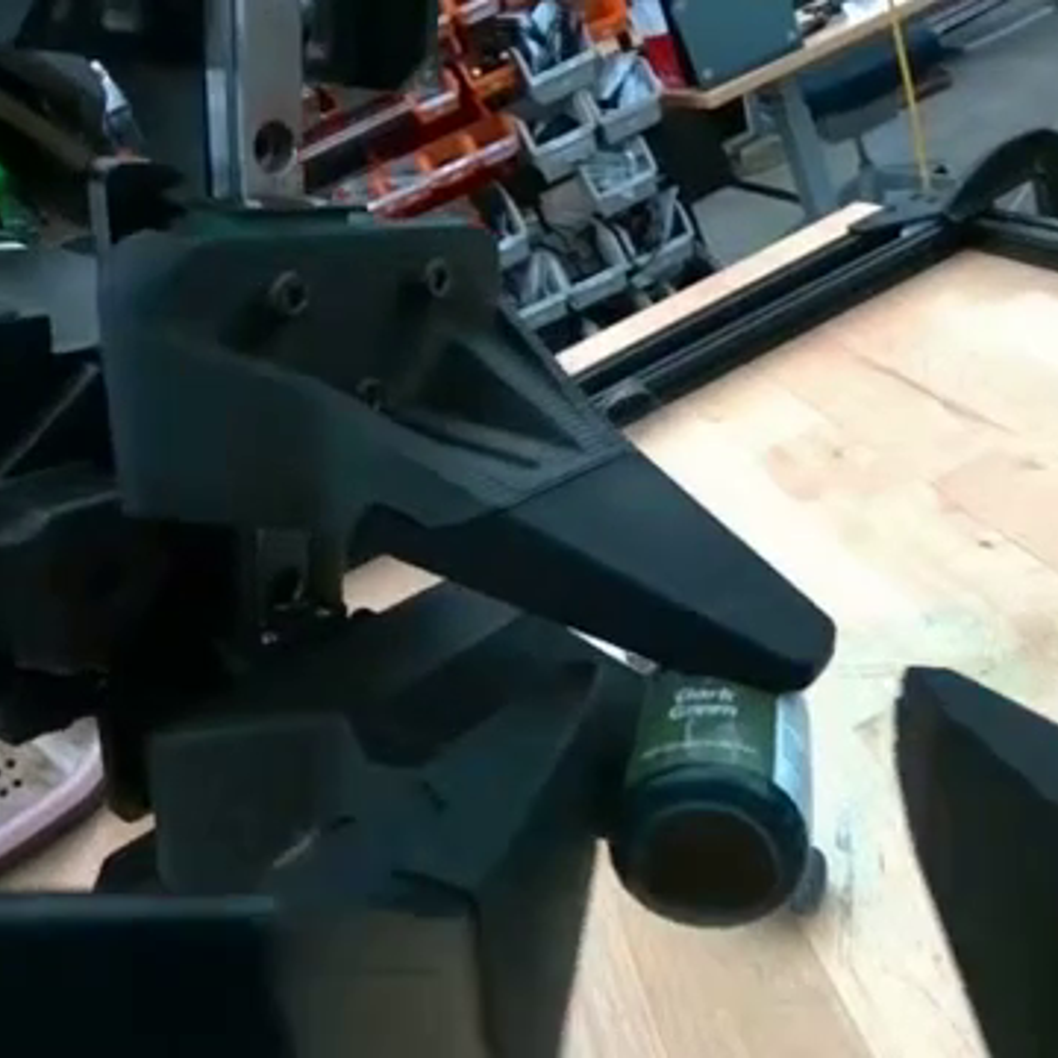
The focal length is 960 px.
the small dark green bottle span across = 1.7 centimeters
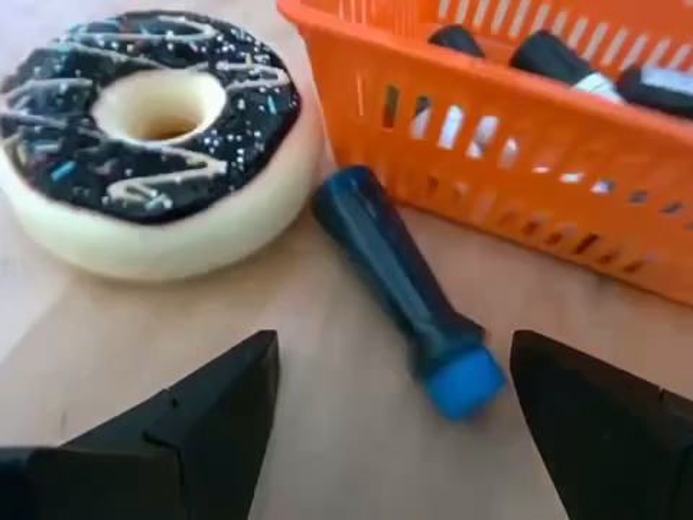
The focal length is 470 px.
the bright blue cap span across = 1.6 centimeters
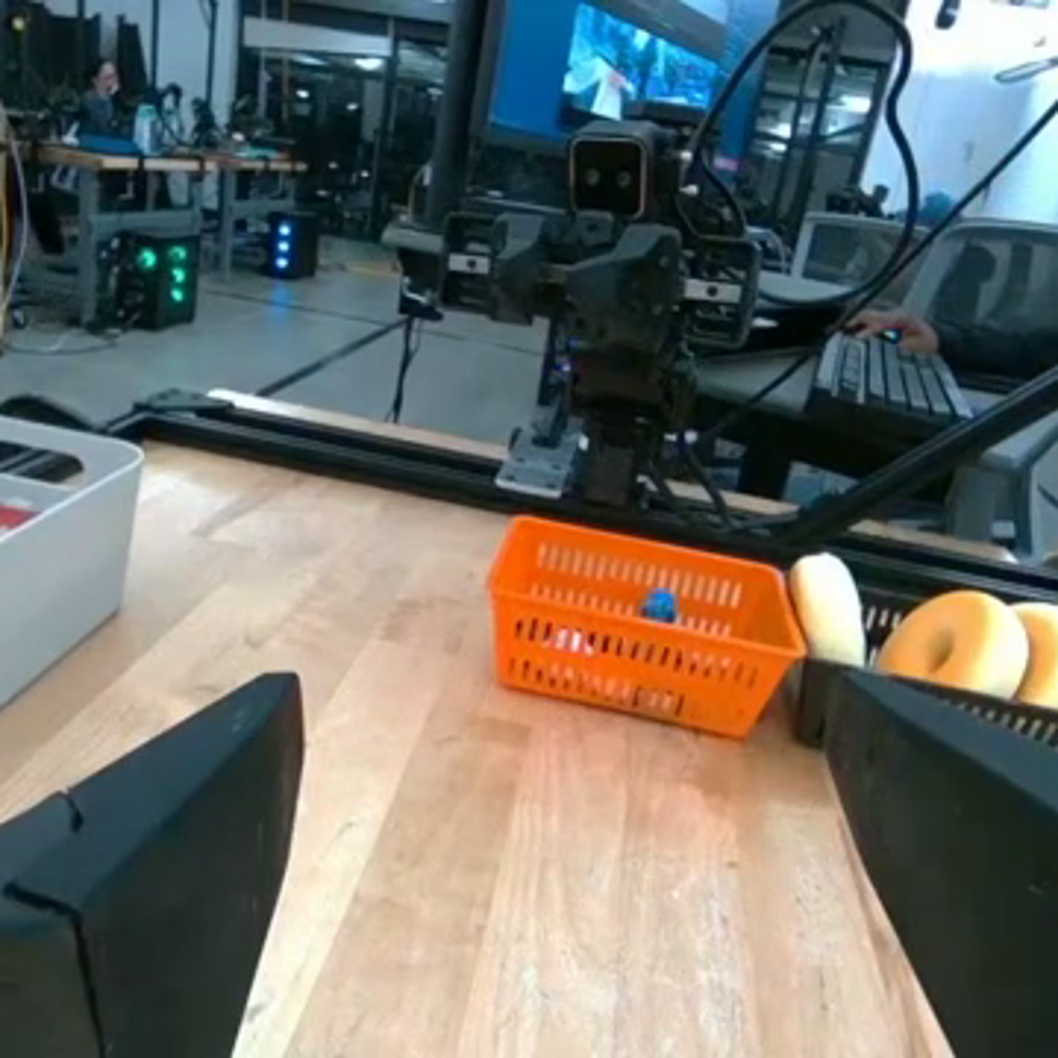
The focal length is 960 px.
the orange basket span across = 14.7 centimeters
